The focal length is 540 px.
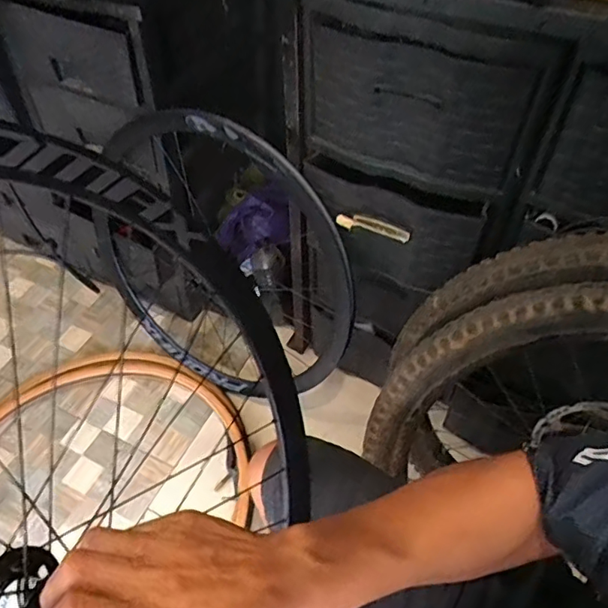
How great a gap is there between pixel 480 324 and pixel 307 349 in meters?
0.649

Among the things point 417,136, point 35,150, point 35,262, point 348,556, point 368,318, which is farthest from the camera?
point 35,262

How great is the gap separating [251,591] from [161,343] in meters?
1.053

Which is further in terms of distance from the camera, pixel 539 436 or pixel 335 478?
pixel 539 436

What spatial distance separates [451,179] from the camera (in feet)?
2.568

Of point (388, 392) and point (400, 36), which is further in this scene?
point (388, 392)

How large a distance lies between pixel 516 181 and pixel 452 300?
187 millimetres

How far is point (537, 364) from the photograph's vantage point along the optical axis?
72.4 centimetres

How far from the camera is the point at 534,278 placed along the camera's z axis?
68.9 cm

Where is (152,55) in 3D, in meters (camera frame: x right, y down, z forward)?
(-0.297, -0.486, 1.048)

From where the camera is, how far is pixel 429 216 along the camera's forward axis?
79.0cm

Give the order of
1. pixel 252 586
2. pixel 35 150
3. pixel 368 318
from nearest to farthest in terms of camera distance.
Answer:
pixel 252 586
pixel 35 150
pixel 368 318

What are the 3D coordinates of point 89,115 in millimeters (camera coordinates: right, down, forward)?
(-423, -372, 1058)

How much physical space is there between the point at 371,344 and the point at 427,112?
56.4 cm

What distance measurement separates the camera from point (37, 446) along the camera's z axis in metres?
1.182

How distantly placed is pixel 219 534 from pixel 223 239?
934 mm

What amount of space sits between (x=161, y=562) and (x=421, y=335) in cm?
59.9

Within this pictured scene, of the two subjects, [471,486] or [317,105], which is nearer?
[471,486]

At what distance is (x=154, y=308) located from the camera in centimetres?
143.5

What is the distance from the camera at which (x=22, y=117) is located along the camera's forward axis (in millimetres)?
1137

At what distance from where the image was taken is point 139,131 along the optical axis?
1014 millimetres

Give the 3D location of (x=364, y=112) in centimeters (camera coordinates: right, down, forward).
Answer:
(8.8, -27.7, 77.7)

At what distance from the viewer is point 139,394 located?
1.259m
